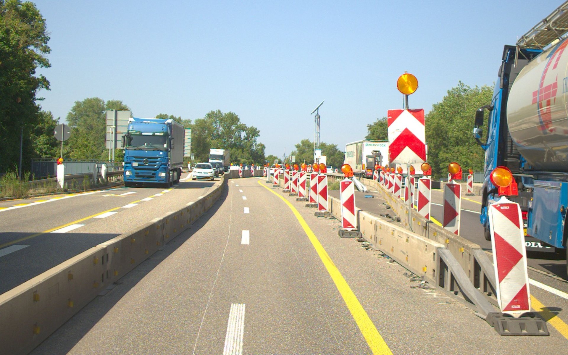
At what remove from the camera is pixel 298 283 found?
13.1 meters

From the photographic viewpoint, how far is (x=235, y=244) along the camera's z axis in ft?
62.2

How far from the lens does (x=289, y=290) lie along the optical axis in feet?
40.0

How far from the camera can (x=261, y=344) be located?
339 inches

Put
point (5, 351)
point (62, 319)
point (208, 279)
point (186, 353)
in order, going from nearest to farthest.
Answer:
point (5, 351) → point (186, 353) → point (62, 319) → point (208, 279)

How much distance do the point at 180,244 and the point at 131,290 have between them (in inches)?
267

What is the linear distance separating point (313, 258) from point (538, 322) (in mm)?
7609

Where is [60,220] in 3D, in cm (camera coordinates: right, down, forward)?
(-557, 117, 2552)

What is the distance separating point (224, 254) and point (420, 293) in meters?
5.59

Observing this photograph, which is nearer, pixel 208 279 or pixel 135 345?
pixel 135 345

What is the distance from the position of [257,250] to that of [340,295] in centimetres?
610

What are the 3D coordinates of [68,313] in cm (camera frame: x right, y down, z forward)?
(-194, 126, 920)

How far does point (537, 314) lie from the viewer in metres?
9.36

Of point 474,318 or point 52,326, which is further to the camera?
point 474,318

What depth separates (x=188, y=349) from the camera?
8494 mm

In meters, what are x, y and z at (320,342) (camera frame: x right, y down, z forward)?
(0.34, 1.46, 8.83)

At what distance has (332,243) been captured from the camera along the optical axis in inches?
776

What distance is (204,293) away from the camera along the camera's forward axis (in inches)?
470

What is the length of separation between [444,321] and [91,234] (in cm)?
1231

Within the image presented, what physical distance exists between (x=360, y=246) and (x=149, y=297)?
7.96 meters

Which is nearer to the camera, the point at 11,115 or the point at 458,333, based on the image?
the point at 458,333

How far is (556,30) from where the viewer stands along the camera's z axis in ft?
52.7

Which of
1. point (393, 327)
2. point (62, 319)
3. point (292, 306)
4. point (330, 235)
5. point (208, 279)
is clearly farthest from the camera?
point (330, 235)
